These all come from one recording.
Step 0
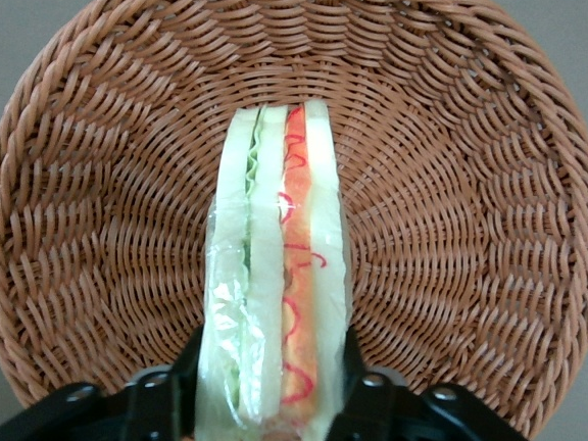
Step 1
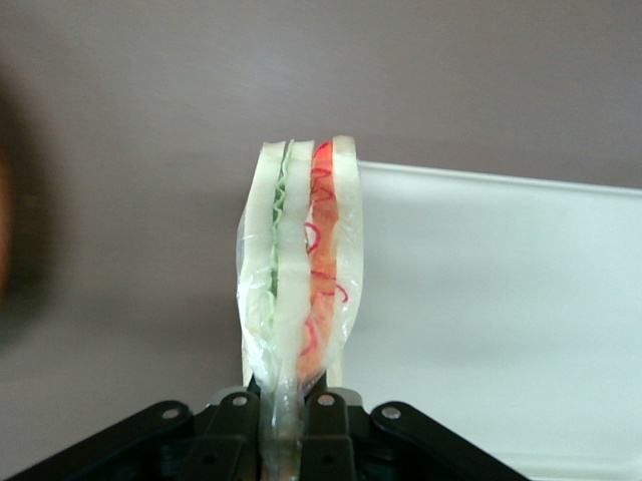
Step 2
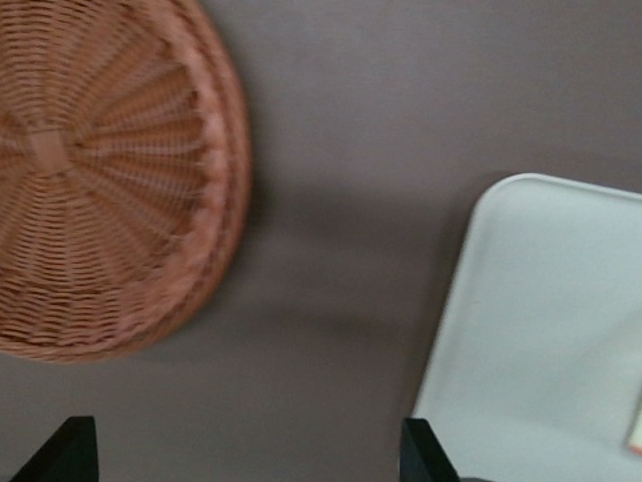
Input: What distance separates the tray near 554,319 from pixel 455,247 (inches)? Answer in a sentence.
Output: The direct distance between the tray near 554,319 and pixel 455,247 works out to 3.6 in.
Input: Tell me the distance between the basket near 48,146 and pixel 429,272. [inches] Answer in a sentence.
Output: The straight-line distance between the basket near 48,146 and pixel 429,272 is 11.3 in.
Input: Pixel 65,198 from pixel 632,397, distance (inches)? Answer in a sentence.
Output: Pixel 65,198 and pixel 632,397 are 17.4 in apart.
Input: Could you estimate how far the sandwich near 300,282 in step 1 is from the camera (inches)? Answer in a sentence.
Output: The depth at the sandwich near 300,282 in step 1 is 5.2 in.
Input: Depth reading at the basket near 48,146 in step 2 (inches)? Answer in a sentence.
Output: By my estimate, the basket near 48,146 in step 2 is 14.1 in from the camera.
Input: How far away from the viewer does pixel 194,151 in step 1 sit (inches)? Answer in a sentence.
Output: Pixel 194,151 in step 1 lies at roughly 10.7 in from the camera.
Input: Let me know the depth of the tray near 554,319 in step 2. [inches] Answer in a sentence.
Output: From the lens, the tray near 554,319 in step 2 is about 14.9 in away.
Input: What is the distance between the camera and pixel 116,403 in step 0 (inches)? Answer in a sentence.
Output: The distance between the camera and pixel 116,403 in step 0 comes out to 4.5 in.
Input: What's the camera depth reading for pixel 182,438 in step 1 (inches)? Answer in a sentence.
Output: Measured from the camera, pixel 182,438 in step 1 is 4.2 in away.
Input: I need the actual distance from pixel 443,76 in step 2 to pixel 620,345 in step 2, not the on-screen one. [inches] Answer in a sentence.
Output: Going straight from pixel 443,76 in step 2 to pixel 620,345 in step 2 covers 9.1 in.
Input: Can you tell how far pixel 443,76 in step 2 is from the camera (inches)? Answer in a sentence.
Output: Along the camera's viewing axis, pixel 443,76 in step 2 is 13.5 in out.
